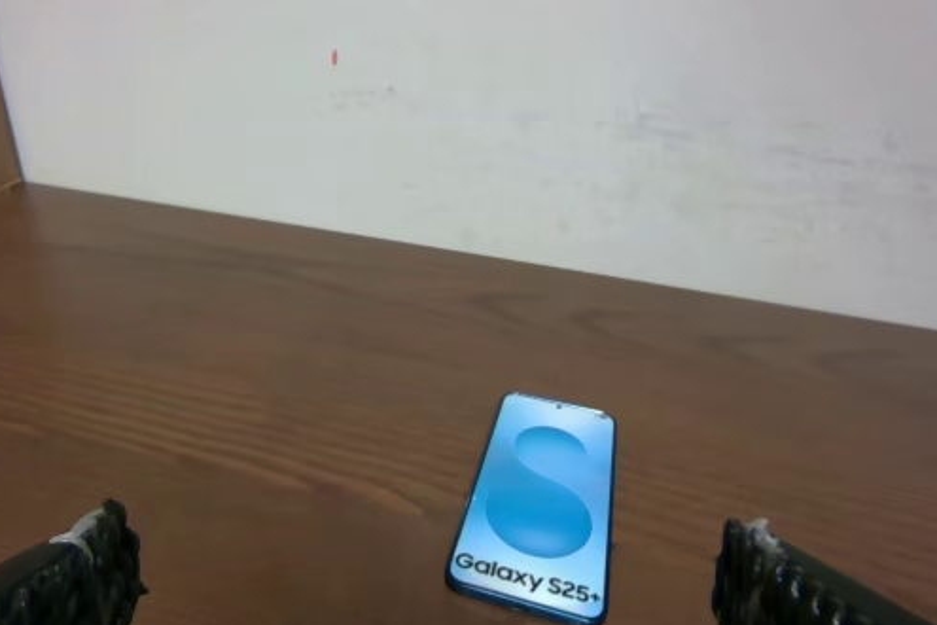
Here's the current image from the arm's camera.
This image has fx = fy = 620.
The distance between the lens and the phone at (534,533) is 30.8 centimeters.
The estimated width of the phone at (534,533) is 7.3 centimeters.
